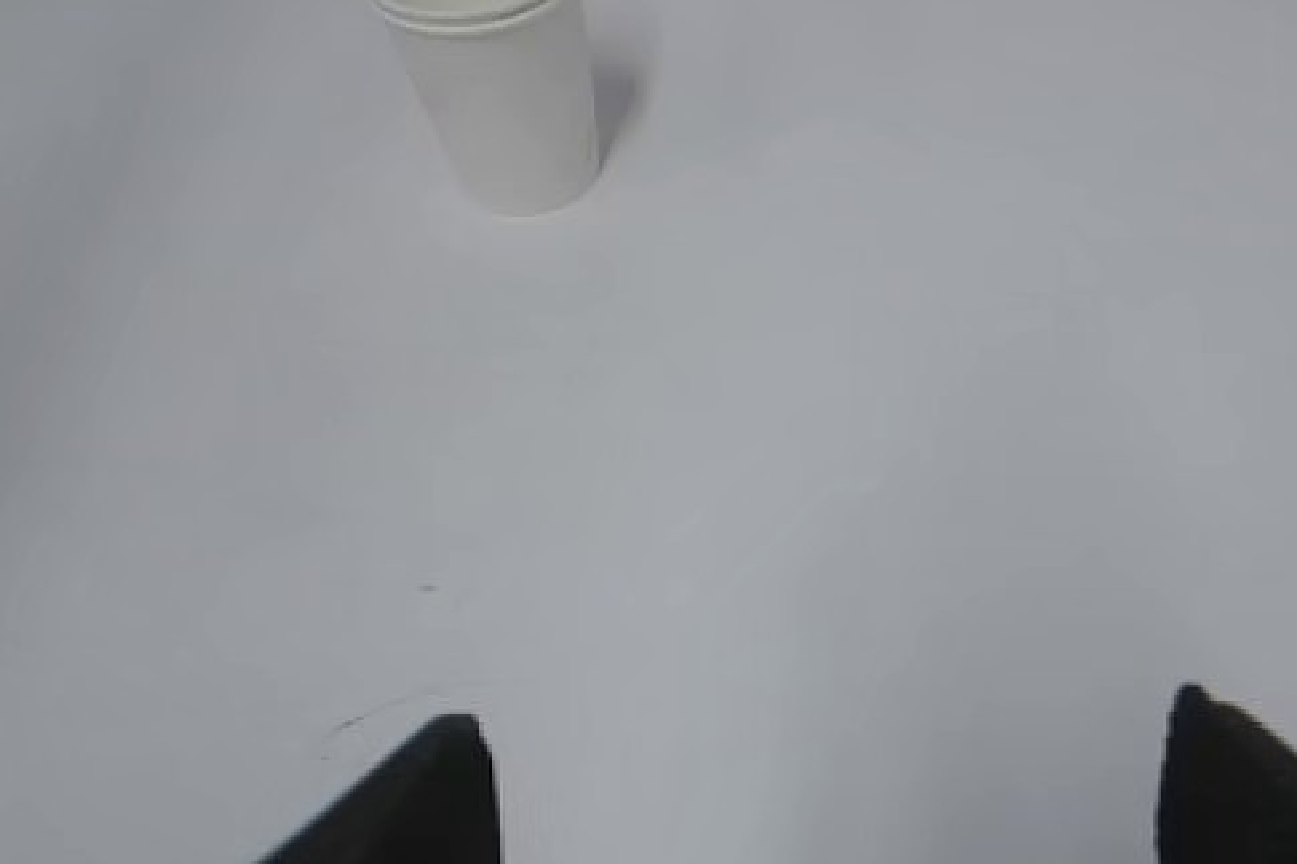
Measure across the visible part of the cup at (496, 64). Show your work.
Actual size ≈ 6.1 cm
Endpoints: (409, 75), (593, 54)
Apparent size = √((593 - 409)² + (75 - 54)²) = 185 px
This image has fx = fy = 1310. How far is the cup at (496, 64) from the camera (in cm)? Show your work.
Depth = focal length × actual size / apparent size = 1310 × 6.1 / 185 = 43.2 cm
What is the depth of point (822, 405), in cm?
42.7
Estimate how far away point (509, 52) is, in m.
0.421
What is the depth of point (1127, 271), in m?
0.460
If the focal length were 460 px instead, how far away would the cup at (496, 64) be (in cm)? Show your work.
Depth = focal length × actual size / apparent size = 460 × 6.1 / 185 = 15.2 cm
